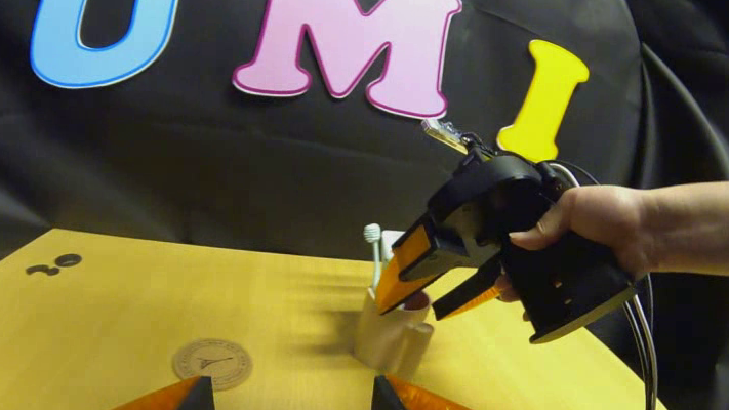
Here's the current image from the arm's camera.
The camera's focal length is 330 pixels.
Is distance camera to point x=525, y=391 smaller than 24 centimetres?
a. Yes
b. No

b

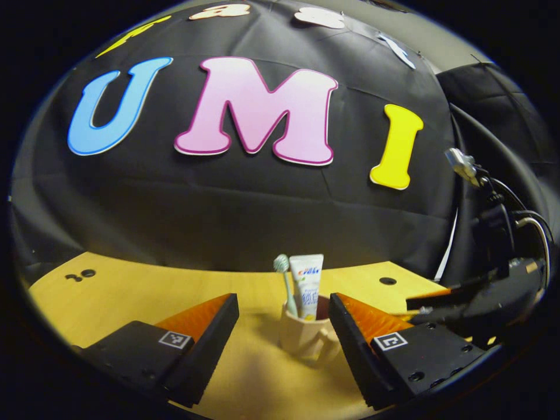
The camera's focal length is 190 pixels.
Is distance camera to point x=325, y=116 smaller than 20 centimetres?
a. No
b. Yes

a

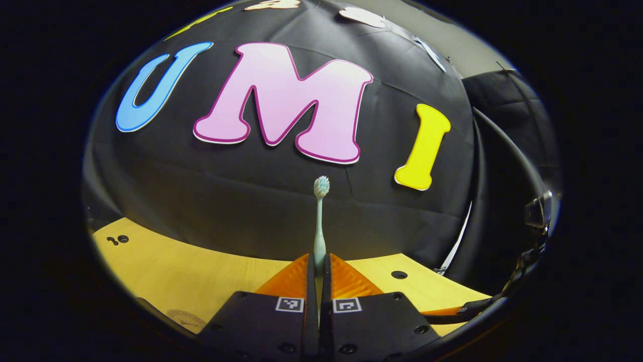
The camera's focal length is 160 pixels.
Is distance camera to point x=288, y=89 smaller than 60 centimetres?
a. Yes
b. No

a

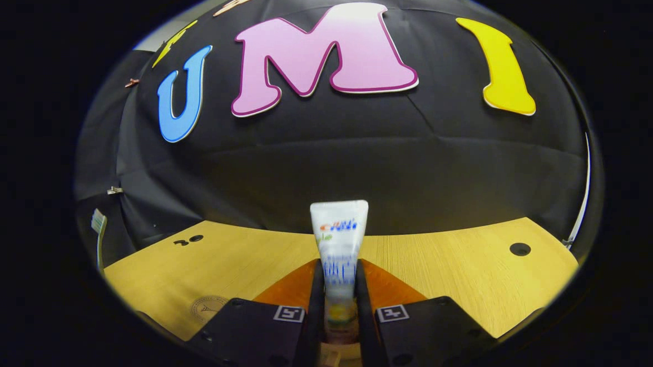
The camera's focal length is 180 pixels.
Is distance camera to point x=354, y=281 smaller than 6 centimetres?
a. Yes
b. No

b

